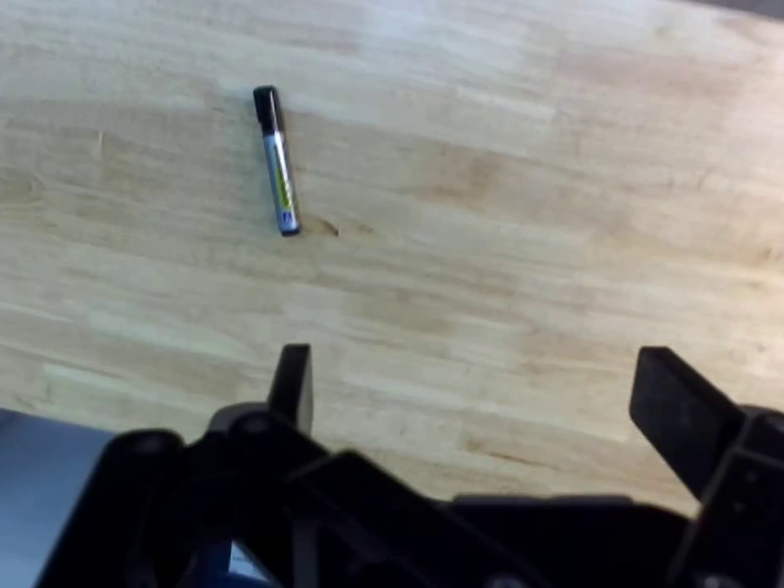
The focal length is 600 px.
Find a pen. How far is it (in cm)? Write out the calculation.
Position in the image: (265, 95)
Edges: (264, 86), (292, 234)
Span in pixels = √((292 − 264)² + (234 − 86)²) = 151 px
True span ≈ 12.5 cm
Distance = focal length × true span / span in pixels = 600 × 12.5 / 151 = 49.7 cm
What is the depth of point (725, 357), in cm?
56.0
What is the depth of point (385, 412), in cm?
61.4
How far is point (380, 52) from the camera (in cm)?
48.7
